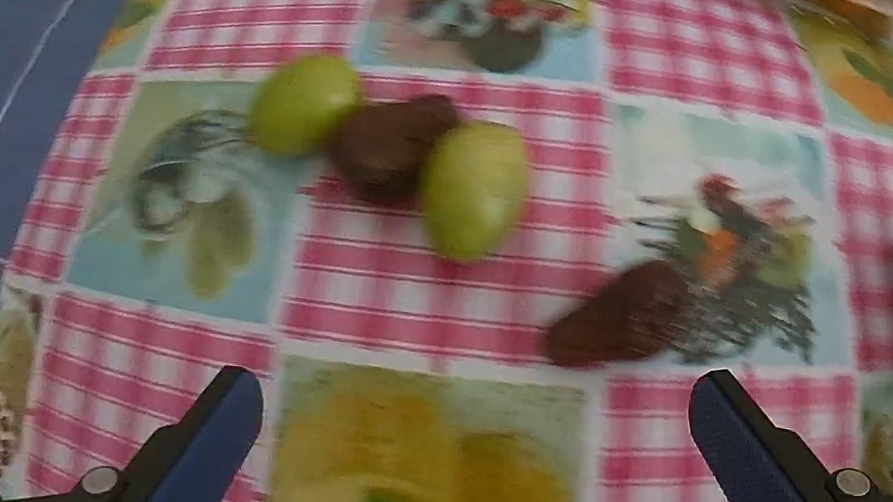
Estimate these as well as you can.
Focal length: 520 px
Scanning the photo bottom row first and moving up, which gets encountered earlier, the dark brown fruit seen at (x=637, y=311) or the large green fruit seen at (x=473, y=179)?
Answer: the dark brown fruit
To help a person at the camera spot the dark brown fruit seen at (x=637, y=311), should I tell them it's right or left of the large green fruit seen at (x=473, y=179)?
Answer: right
